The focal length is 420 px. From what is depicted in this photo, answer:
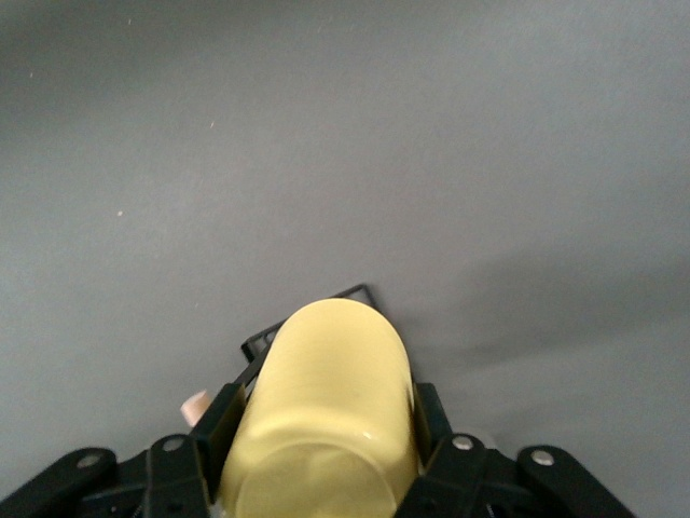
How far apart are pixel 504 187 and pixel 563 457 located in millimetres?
261

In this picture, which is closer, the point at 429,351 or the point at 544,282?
the point at 544,282

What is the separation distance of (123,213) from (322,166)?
7.85 inches

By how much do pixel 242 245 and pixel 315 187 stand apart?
87 mm

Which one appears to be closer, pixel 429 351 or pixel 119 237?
pixel 429 351

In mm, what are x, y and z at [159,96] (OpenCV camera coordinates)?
(-167, -145, 366)

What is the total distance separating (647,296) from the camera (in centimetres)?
32.6

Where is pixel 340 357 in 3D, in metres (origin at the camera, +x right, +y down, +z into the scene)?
(-0.003, 0.035, 0.150)

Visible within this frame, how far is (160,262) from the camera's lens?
397 mm

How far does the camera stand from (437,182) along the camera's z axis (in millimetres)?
339

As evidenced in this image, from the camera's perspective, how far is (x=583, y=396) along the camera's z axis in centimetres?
35.0

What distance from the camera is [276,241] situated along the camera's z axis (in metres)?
0.372

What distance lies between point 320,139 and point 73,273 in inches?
11.25

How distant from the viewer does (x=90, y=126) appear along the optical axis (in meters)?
0.383

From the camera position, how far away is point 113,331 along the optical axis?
42.1 cm

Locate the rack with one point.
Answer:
(256,346)

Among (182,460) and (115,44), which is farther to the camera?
(115,44)

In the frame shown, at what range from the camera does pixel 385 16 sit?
32.2cm
